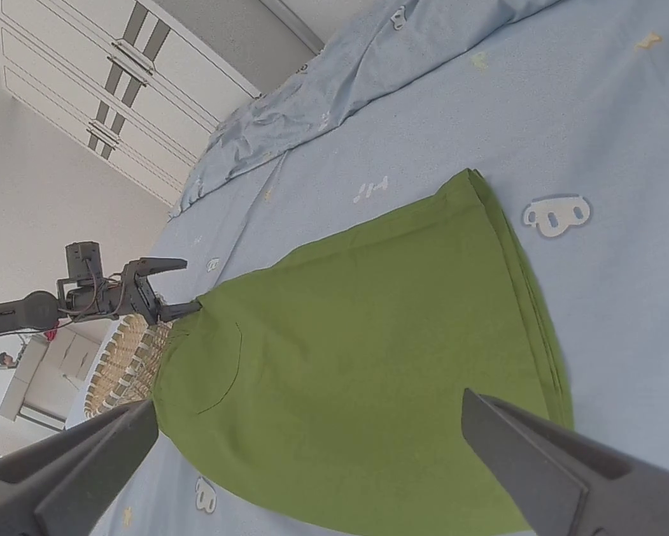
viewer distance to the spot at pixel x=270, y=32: 51.7 in.
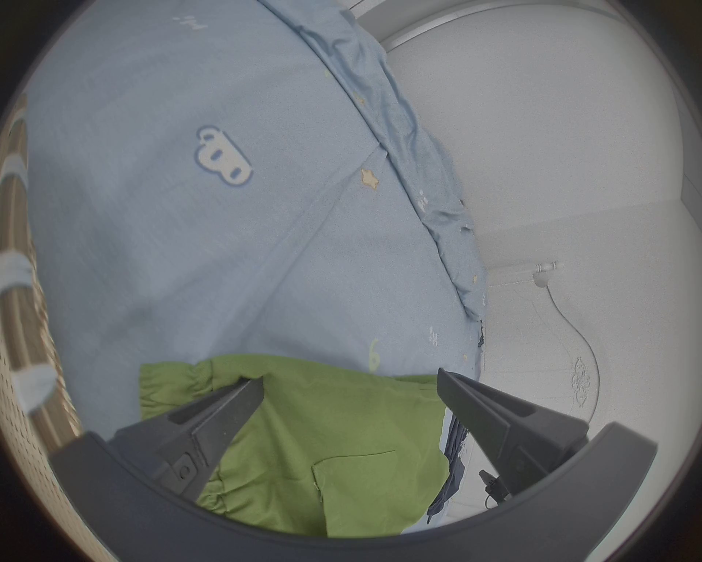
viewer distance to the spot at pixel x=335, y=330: 6.4 in.
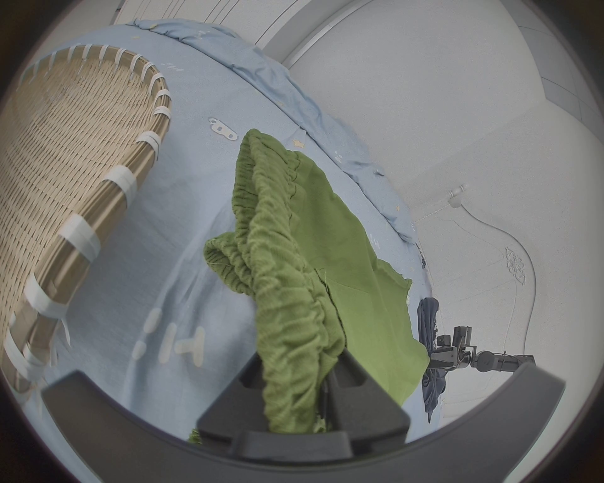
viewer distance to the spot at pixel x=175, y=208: 4.3 in.
